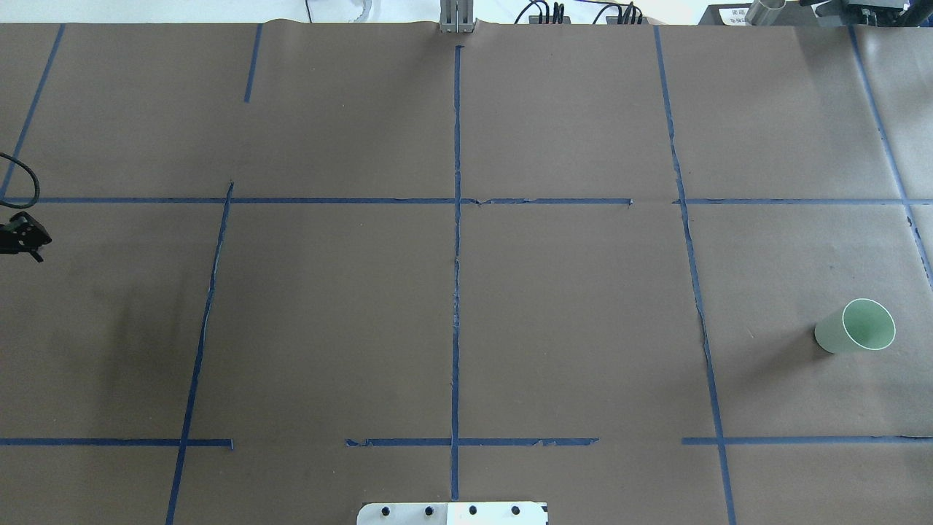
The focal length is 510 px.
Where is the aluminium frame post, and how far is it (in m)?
(455, 16), 0.990 m
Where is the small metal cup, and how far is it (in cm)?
(761, 13), 107.4 cm
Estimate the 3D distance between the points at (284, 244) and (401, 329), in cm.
25.5
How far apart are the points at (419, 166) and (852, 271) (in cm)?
76.8
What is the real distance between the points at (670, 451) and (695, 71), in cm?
72.2
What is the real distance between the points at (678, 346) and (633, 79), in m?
0.528
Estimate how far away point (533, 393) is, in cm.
78.7
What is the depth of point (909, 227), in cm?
89.0
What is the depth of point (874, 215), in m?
0.896
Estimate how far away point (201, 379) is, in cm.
78.6
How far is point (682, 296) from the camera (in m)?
0.837
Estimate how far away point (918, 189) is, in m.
0.910
